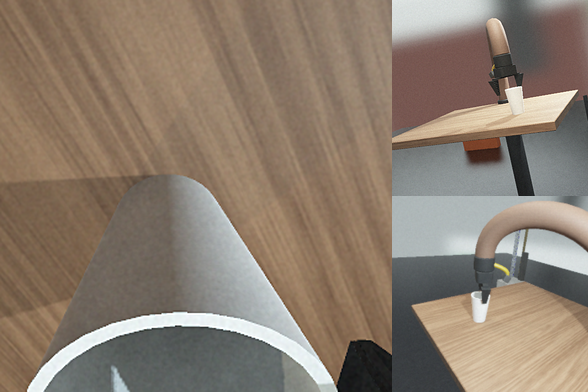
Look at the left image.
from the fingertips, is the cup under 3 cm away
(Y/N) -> N
